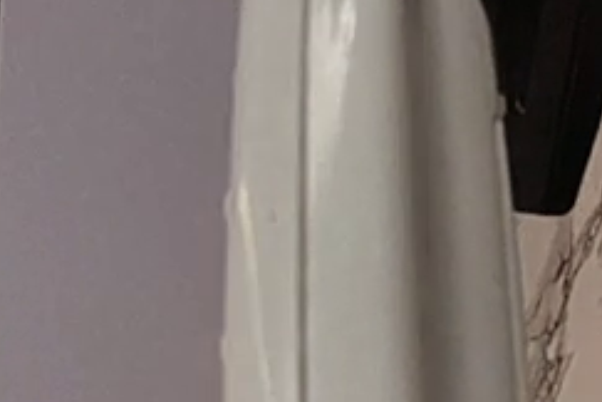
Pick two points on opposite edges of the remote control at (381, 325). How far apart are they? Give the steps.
True size ~ 2.2 cm
Opposite edges: (224, 330), (521, 322)
Apparent size = sqrt((521 - 224)**2 + (330 - 322)**2) = 297 px
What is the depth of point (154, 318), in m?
0.614
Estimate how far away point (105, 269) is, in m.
0.599
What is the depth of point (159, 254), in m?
0.622
